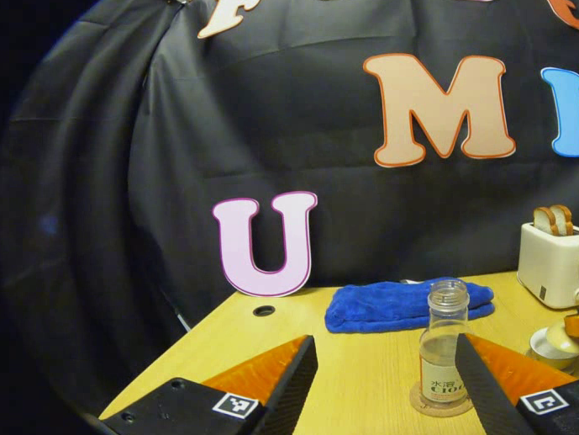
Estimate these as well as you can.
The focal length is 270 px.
1. Could you estimate how far the spot at pixel (206, 108) is from the camera?
0.682 m
2. What's the depth of the spot at pixel (459, 305) in this frame?
0.171 m
3. which one closer to camera, the spot at pixel (481, 407) or the spot at pixel (305, 221)?
The spot at pixel (481, 407)
4. Can you tell how far the spot at pixel (303, 237) is from the camera?
0.645 m
5. How far away from the viewer does the spot at pixel (419, 255) sit?
0.587 m
6. Estimate how far from the lens the spot at pixel (204, 193) is.
0.722 m
7. Taking depth into account, what's the distance between the spot at pixel (204, 193) and the spot at pixel (206, 108)?
0.264 m
